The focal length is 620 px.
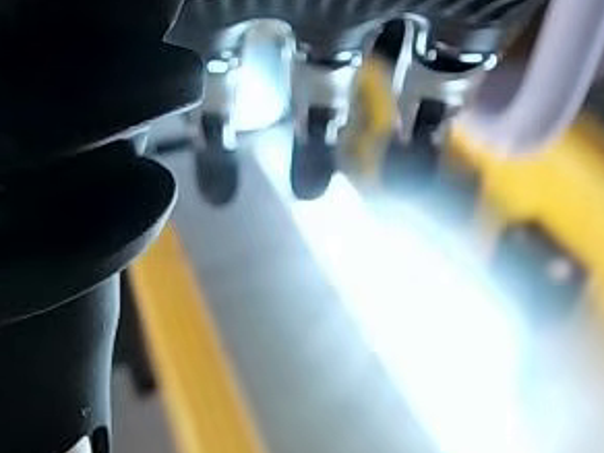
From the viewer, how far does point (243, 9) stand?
0.124 metres

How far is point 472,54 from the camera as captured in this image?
16.0cm

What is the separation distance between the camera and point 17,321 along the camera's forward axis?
64mm

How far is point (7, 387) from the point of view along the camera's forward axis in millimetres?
66

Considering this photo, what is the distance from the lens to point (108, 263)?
6.4 cm
